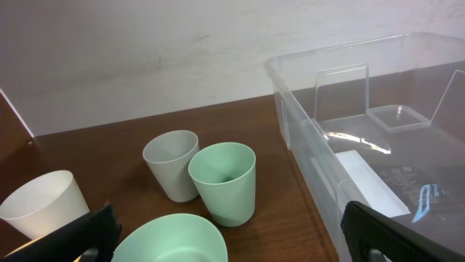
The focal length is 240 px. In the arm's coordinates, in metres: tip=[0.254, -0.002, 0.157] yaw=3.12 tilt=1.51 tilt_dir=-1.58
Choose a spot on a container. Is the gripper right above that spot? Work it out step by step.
Container: at (370, 94)
Where the gripper would land: below the picture
Error right in the picture: about 0.241 m
Error up in the picture: about 0.350 m
Picture right, in the arm's axes = (cos(yaw), sin(yaw)) = (cos(3.12), sin(3.12)) = (-1.000, 0.022)
Picture up, in the arm's axes = (-sin(yaw), cos(yaw)) = (-0.022, -1.000)
Move = error right * picture right + error up * picture up = 0.241 * (-1.000, 0.022) + 0.350 * (-0.022, -1.000) = (-0.249, -0.345) m
New position = tip + move = (0.254, -0.002) + (-0.249, -0.345) = (0.005, -0.347) m
Distance to move = sqrt((-0.249)^2 + (-0.345)^2) = 0.425 m
Lined up (within 0.02 m)? 0.425 >= 0.02, so no
